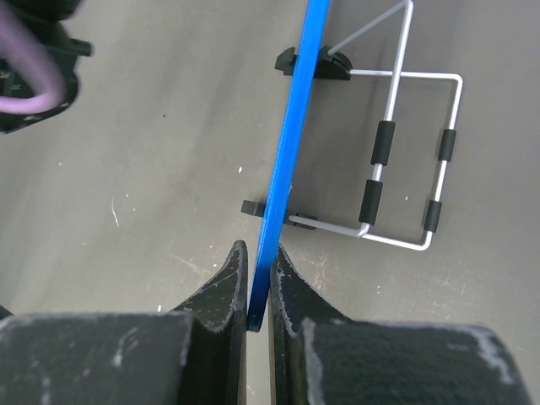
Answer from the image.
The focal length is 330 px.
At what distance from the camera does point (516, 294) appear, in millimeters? approx. 258 millimeters
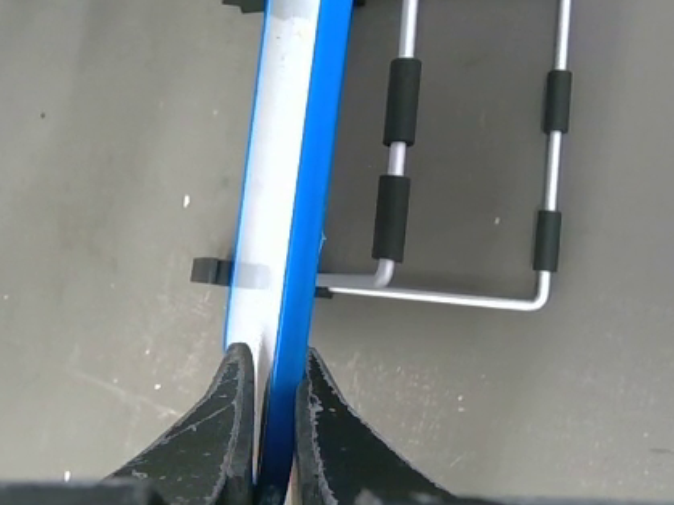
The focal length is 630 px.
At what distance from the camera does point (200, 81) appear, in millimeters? approx. 350 millimeters
